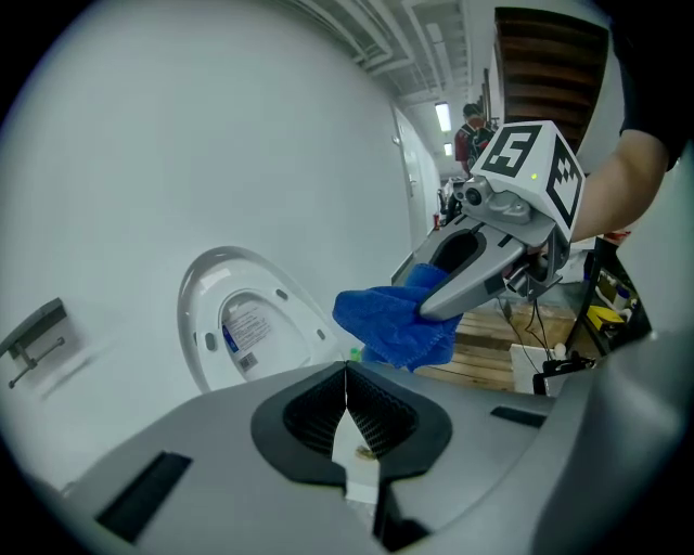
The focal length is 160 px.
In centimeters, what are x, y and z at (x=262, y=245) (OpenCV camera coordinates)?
(-29.6, -12.1, 54.3)

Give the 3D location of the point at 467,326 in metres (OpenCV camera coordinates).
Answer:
(0.850, 0.332, 0.971)

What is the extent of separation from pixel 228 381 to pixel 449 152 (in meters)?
5.730

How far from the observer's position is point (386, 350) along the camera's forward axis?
14.1 cm

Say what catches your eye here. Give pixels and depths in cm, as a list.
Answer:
- cloth (395,325): 14.1 cm

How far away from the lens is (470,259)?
119mm

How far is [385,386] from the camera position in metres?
0.072

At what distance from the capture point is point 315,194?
0.722 m

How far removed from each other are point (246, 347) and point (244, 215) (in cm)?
42.1

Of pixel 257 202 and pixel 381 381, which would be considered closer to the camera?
pixel 381 381

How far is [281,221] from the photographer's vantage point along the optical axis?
0.597 metres

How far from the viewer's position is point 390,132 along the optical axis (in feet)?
4.792

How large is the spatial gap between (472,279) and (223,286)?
49.8 cm

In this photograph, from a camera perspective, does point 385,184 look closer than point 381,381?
No

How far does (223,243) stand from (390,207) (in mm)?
1423

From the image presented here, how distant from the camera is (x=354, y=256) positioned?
1008mm

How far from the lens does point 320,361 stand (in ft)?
1.644

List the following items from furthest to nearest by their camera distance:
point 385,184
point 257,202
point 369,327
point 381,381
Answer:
1. point 385,184
2. point 257,202
3. point 369,327
4. point 381,381
